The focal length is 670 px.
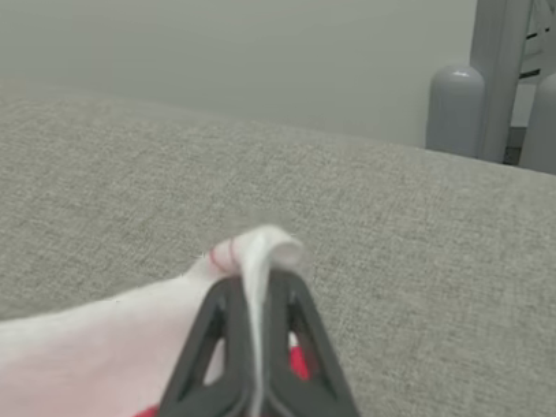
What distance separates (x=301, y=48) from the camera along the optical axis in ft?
1.765

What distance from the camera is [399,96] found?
1.746 ft

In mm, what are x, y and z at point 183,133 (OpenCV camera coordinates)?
(-35, -28, 246)

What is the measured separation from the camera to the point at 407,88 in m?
0.524

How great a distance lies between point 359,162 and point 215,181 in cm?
4.9

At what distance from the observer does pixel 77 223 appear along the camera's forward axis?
0.204 meters

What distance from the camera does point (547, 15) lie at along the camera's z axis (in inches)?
18.04

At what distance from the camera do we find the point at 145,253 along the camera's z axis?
0.628ft

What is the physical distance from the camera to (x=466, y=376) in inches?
6.10

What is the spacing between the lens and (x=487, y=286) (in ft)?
0.582

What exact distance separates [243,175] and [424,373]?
0.094m

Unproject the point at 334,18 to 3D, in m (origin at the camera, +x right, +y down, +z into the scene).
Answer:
(0.040, -0.141, 0.509)

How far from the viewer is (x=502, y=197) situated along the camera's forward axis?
0.209m

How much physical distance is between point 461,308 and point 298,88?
410 millimetres

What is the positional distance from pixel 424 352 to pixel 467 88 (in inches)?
14.73

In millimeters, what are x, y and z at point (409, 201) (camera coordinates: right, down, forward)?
(39, -2, 208)
